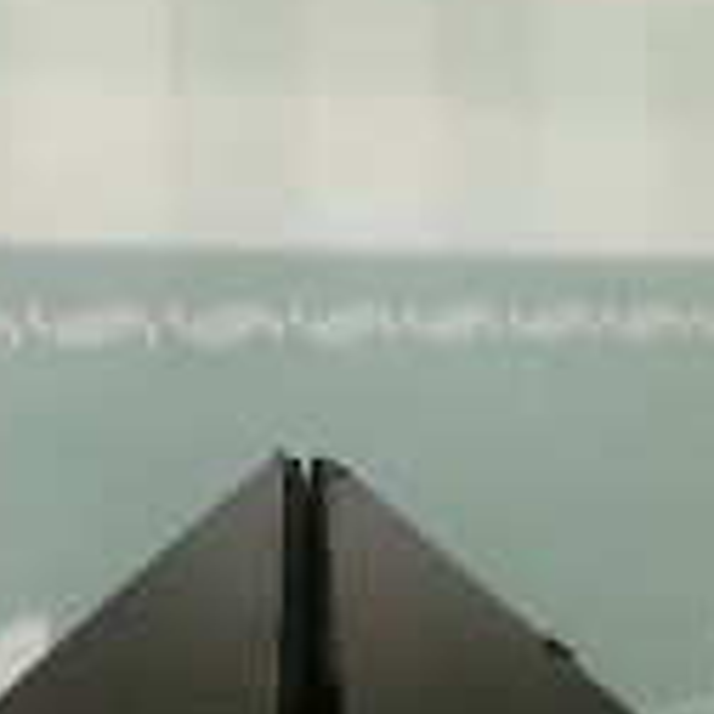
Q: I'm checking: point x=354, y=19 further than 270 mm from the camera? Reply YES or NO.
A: YES
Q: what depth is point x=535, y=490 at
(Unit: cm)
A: about 40 cm
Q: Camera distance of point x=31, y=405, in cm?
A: about 33 cm
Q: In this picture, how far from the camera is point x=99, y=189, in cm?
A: about 33 cm
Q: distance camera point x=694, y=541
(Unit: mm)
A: about 426 mm
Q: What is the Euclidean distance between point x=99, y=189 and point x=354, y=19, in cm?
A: about 9 cm
